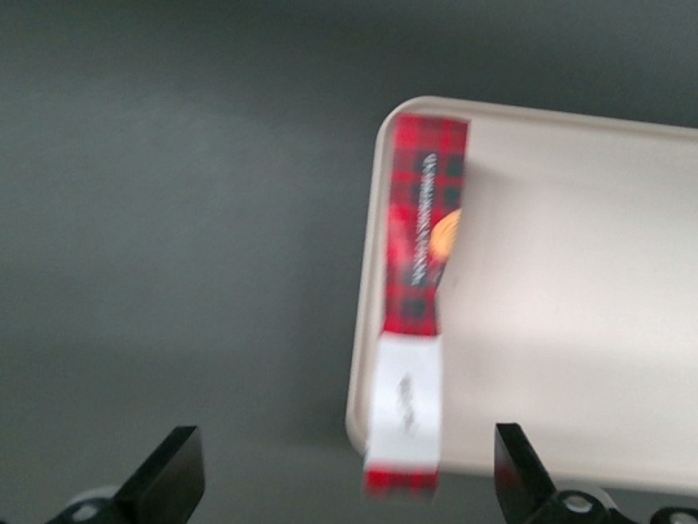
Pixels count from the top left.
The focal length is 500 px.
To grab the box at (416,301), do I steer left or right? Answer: Right, I think.
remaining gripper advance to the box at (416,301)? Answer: Looks like 11.2 cm.
